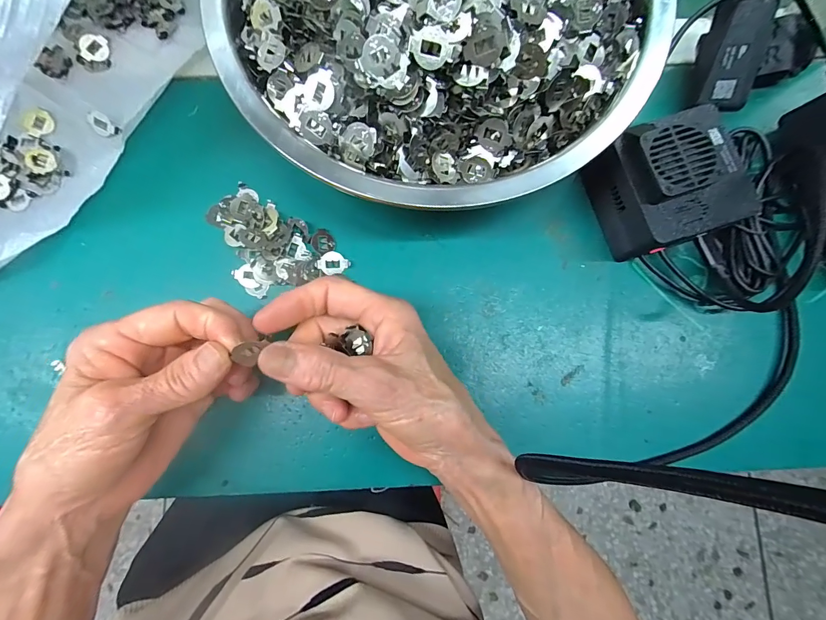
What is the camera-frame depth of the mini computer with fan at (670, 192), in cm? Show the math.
Edge pixels: (593, 210), (739, 155)
True size parallel to the image plane ≈ 10.2 cm
Size in pixels = √((739 - 593)² + (210 - 155)²) = 156 px
Focal length ≈ 370 px
Distance from the camera = focal length · true size / size in pixels = 370 · 10.2 / 156 = 24.2 cm
